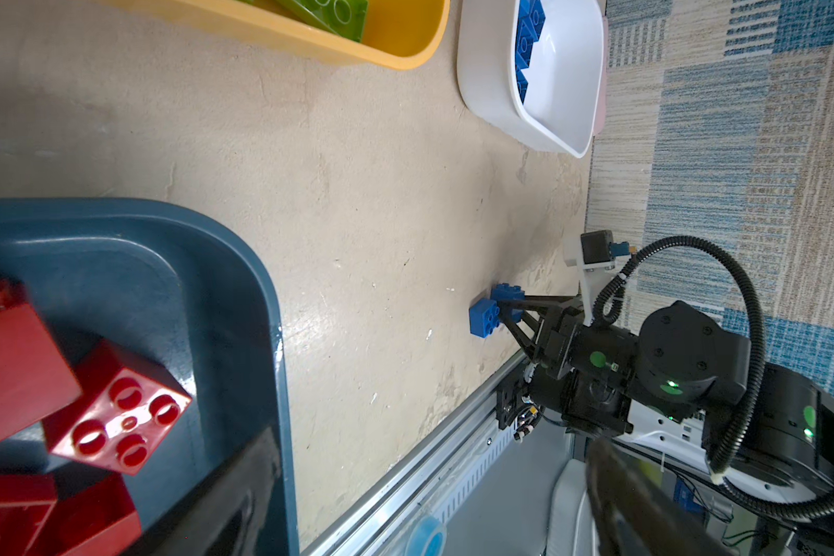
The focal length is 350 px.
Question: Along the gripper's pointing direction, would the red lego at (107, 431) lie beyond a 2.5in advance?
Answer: nope

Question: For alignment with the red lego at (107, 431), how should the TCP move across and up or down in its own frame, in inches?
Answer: 4.9 to the left, 1.0 down

